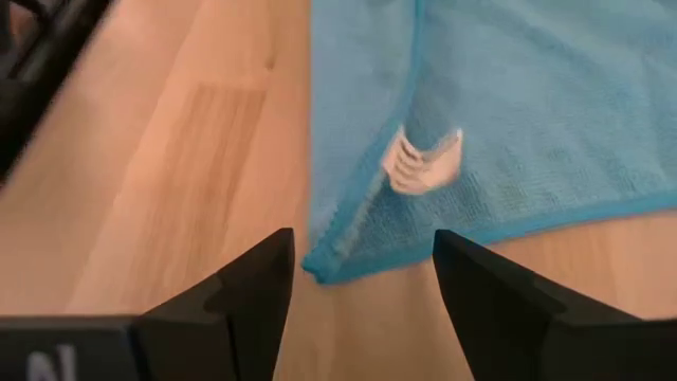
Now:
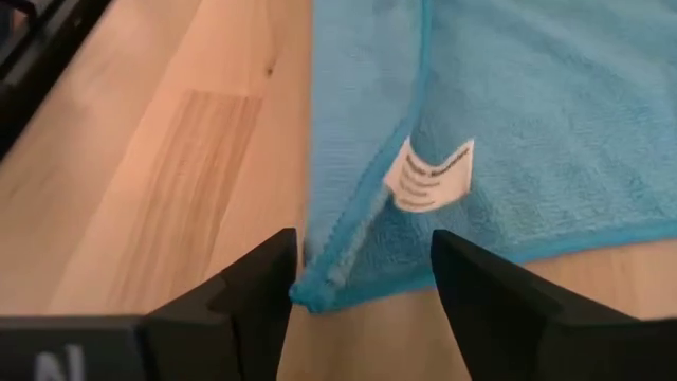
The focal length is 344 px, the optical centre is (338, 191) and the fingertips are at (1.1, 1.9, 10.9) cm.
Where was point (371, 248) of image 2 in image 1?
[370, 226]
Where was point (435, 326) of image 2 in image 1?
[431, 296]
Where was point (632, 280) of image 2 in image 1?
[608, 255]
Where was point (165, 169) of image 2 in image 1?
[178, 158]
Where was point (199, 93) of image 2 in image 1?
[205, 87]
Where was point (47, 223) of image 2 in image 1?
[68, 212]
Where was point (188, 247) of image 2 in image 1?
[203, 228]
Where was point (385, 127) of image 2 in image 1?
[379, 117]
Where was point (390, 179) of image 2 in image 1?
[386, 165]
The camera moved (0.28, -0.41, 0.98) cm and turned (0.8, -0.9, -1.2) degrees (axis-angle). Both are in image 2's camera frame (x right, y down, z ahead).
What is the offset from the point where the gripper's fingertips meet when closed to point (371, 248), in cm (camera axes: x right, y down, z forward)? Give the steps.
In image 1: (370, 226)
Lens distortion: small
Without the rotation = (370, 226) rotated by (-0.8, 0.9, 1.2) degrees = (375, 232)
Shift in y = 232 − 248 = -16 px
Pixels from centre = 232 − 191 = 41 px
Depth = (focal length × move down − pixels from centre × move ahead) ÷ shift = (344 × (-0.41) − 41 × 0.98) ÷ (-16) = (-141.04 − 40.18) ÷ (-16) = -181.22 ÷ (-16) = 11.3 cm
Right of the camera = (x − centre x) × depth ÷ focal length = (371 − 338) × 11.3 ÷ 344 = 1.1 cm
Down from the camera = (y − centre y) × depth ÷ focal length = (248 − 191) × 11.3 ÷ 344 = 1.9 cm
Offset = (right, down, depth) − fingertips = (1.1, 1.9, 11.3) − (1.1, 1.9, 10.9) = (0.0, 0.0, 0.4) cm
Between the fingers? yes
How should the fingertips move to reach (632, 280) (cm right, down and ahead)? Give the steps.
In image 1: (608, 255)
Lens distortion: small
Without the rotation = (608, 255) rotated by (-0.8, 0.9, 1.2) degrees = (616, 267)
Shift in x = 616 − 632 = -16 px
Pixels from centre = 616 − 338 = 278 px
Depth = (focal length × move right − pixels from centre × move ahead) ÷ shift = (344 × 0.28 − 278 × 0.98) ÷ (-16) = (96.32 − 272.44) ÷ (-16) = -176.12 ÷ (-16) = 11.0 cm
Right of the camera = (x − centre x) × depth ÷ focal length = (632 − 338) × 11.0 ÷ 344 = 9.4 cm
Down from the camera = (y − centre y) × depth ÷ focal length = (280 − 191) × 11.0 ÷ 344 = 2.8 cm
Offset = (right, down, depth) − fingertips = (9.4, 2.8, 11.0) − (1.1, 1.9, 10.9) = (8.3, 0.9, 0.1) cm
Between the fingers? no
